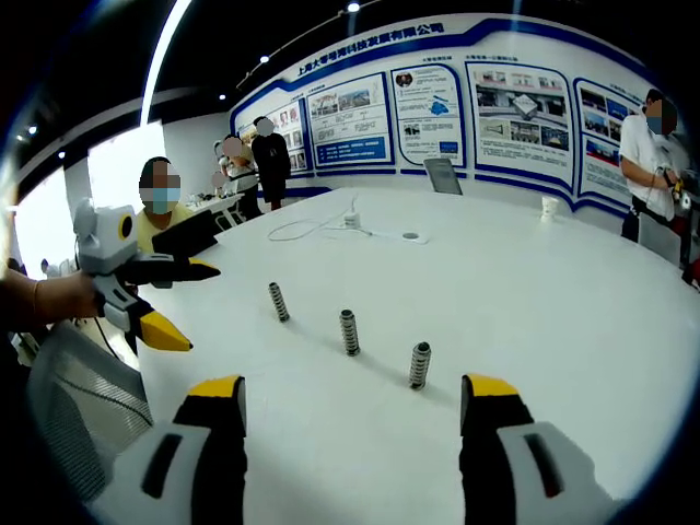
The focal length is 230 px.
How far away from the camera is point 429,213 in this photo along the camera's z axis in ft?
2.299

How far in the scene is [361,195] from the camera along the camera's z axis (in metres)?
1.052

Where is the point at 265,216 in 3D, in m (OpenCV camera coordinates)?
(-0.380, -0.232, 0.912)

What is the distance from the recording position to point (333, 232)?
2.024ft

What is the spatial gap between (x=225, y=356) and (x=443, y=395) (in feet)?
0.853

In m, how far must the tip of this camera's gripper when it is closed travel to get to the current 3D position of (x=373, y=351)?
0.127

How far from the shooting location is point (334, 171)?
107.83 inches

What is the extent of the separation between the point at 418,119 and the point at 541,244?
1948 millimetres

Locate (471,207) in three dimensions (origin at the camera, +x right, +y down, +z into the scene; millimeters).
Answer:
(441, -237, 759)

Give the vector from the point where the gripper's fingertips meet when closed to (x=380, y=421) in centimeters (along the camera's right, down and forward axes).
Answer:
(1.9, 7.2, 4.5)

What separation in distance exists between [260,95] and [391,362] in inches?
166.61

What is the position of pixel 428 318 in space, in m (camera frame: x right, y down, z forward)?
(0.096, 0.063, 0.283)

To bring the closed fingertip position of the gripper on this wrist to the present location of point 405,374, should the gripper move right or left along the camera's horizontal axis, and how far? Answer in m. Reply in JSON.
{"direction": "right", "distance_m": 0.048}

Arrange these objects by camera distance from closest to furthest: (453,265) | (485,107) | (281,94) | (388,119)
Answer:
(453,265) → (485,107) → (388,119) → (281,94)

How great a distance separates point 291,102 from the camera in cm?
252.7

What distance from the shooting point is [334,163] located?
8.798 ft

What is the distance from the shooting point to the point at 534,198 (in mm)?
1495

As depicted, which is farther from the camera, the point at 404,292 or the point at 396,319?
the point at 404,292

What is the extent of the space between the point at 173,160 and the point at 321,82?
10.412 feet

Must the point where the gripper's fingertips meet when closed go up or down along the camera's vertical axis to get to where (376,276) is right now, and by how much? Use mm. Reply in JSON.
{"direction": "up", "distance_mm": 52}

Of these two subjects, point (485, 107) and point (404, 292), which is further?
point (485, 107)

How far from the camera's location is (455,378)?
0.198 meters

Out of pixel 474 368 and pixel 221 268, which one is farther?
pixel 221 268

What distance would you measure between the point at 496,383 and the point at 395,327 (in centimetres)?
19.6

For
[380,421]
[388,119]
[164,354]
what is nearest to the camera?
[380,421]

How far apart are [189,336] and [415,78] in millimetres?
2478

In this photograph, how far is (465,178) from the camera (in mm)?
1842
